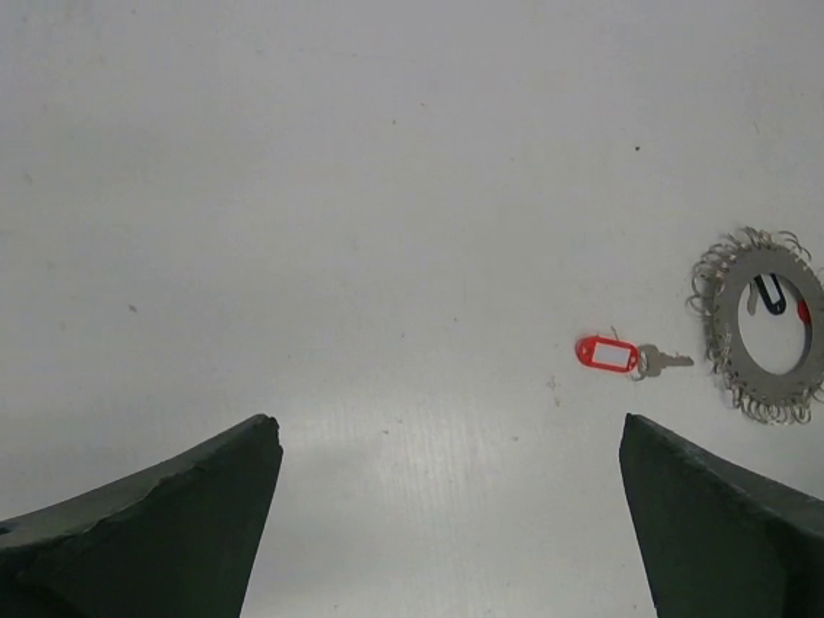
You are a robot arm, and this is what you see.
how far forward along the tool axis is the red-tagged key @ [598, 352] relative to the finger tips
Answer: Around 0.186 meters to go.
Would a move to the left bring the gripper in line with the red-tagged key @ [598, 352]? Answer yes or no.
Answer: No
